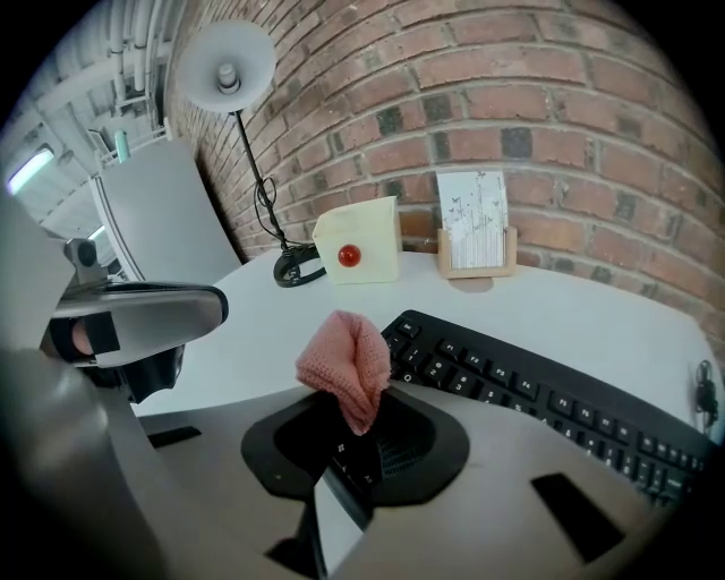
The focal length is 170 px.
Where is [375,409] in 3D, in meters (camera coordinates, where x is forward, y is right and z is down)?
(0.082, 0.008, 0.062)

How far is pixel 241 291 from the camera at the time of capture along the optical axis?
363 mm

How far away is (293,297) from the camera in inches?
10.94

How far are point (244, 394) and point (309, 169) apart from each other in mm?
438

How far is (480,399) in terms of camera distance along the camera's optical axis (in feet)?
0.26

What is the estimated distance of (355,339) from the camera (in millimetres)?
102

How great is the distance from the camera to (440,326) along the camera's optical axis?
0.429 feet

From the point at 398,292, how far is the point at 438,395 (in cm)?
15.6

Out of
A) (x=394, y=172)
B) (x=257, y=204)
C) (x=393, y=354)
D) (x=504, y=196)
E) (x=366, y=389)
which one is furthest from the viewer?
(x=257, y=204)

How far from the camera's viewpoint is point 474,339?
112mm

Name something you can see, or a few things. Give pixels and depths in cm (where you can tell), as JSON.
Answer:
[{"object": "cloth", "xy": [344, 360], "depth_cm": 9.1}, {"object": "keyboard", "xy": [545, 411]}]

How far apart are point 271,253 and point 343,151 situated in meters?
0.45

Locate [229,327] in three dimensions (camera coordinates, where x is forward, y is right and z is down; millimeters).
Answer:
(253, -229, 58)

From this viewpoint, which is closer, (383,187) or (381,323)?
(381,323)

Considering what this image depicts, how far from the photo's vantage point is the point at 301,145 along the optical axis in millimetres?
300

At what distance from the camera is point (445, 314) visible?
0.17 m

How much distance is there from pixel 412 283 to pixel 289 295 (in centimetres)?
20.7

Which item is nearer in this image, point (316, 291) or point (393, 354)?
point (393, 354)
